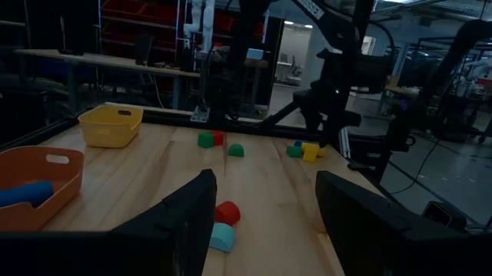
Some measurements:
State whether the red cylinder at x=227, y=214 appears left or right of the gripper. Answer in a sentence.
From the hand's current position, the red cylinder at x=227, y=214 is to the left.
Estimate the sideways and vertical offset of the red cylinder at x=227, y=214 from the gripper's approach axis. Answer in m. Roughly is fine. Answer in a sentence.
Aligning the claw with the red cylinder at x=227, y=214 in the end effector's frame takes 0.04 m left and 0.17 m down.
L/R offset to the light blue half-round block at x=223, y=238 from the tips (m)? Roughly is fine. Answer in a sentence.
The off-center distance of the light blue half-round block at x=223, y=238 from the gripper centerline is 0.04 m left.
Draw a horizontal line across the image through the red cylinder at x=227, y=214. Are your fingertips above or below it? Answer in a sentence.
The fingertips appear above the red cylinder at x=227, y=214 in the image.
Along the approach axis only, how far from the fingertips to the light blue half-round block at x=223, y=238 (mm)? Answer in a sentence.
Depth-wise, along the approach, the light blue half-round block at x=223, y=238 lies in front of the fingers by 157 mm.
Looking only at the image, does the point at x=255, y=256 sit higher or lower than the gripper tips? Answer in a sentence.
In the image, the point at x=255, y=256 appears lower than the gripper tips.
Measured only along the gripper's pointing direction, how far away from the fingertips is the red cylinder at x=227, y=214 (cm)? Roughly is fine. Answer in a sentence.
The along-axis distance from the fingertips to the red cylinder at x=227, y=214 works out to 21 cm.
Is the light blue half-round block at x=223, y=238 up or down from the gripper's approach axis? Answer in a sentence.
In the gripper's frame, the vertical direction toward the light blue half-round block at x=223, y=238 is down.
